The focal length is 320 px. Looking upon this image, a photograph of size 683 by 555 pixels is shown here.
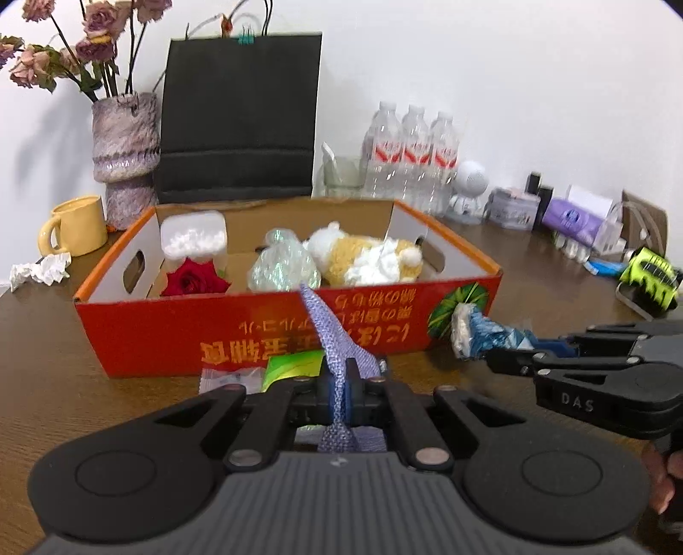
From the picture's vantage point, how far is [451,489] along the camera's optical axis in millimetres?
48

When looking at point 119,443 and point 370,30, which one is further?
point 370,30

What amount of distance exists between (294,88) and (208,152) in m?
0.17

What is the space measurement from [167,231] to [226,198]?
245mm

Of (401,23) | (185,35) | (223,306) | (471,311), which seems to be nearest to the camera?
(223,306)

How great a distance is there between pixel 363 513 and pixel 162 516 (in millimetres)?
34

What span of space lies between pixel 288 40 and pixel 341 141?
0.24 meters

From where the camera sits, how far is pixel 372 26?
0.48 meters

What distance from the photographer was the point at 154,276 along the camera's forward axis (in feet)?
1.07

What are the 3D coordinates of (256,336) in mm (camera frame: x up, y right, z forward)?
(-34, -56, 208)

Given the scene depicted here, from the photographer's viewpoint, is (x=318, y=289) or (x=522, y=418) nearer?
(x=522, y=418)

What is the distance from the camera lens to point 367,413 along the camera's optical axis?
0.09 m

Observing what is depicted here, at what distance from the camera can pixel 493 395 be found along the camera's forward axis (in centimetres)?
21.9

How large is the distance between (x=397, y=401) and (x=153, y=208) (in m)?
0.38

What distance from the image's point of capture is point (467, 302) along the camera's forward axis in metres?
0.25

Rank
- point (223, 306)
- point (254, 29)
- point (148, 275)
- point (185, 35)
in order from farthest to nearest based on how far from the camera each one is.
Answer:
point (254, 29), point (185, 35), point (148, 275), point (223, 306)

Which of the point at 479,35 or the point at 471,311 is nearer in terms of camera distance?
the point at 471,311

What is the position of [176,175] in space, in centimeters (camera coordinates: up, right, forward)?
(18.0, -26.6, 45.0)

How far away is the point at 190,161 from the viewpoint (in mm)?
447

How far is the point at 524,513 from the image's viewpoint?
3.7 centimetres

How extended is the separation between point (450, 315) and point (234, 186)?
0.40m

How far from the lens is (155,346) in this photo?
0.19m

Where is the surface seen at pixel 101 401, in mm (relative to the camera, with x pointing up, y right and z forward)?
(-85, -176, 175)
